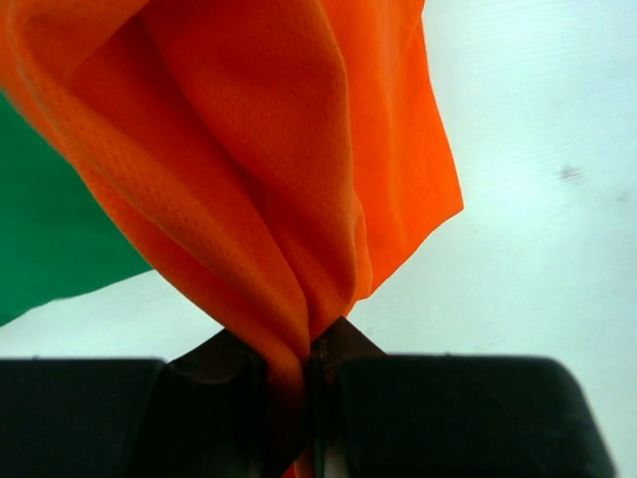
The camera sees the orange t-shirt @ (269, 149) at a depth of 86 millimeters.
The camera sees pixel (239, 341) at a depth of 87 millimeters.
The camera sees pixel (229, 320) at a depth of 81 millimeters.
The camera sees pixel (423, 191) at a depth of 256 millimeters.
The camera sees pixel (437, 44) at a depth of 247 millimeters.
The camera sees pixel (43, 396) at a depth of 32 millimeters.
